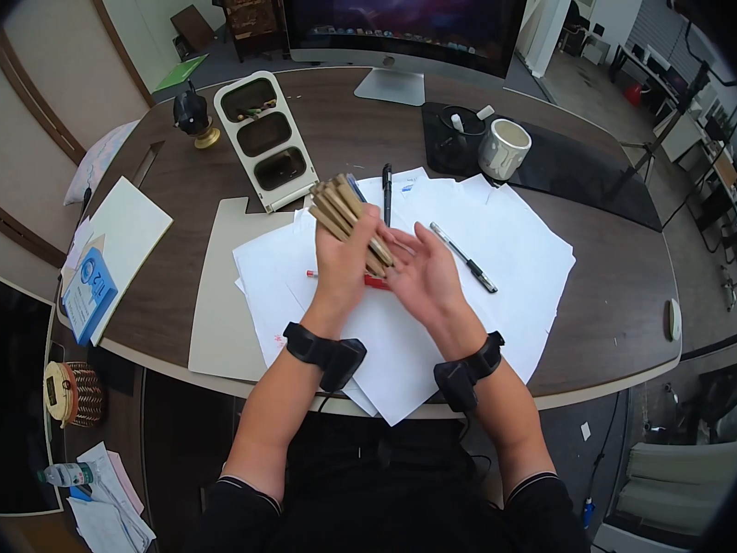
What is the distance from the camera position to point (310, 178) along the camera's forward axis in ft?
1.48

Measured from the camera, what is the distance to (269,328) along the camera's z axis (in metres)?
0.39

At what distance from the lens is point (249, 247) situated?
0.44 metres

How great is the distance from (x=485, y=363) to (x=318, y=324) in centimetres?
19.4

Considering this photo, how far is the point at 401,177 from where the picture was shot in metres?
0.48

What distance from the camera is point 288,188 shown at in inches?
17.51

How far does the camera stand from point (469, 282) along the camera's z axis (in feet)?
1.36

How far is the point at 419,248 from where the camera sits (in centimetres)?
35.5

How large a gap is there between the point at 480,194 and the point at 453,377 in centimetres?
34.4

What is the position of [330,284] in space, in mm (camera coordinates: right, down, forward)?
(-41, 9, 300)

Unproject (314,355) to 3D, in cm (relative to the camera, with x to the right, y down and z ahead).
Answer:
(-6.1, 8.9, 30.8)

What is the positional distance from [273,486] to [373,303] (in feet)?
0.94

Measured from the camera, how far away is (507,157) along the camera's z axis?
43.1 centimetres

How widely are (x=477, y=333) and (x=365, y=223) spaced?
6.81 inches

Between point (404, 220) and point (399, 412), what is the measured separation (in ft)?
0.93

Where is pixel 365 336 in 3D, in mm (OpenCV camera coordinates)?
(-3, 84, 389)

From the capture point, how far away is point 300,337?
0.31 metres
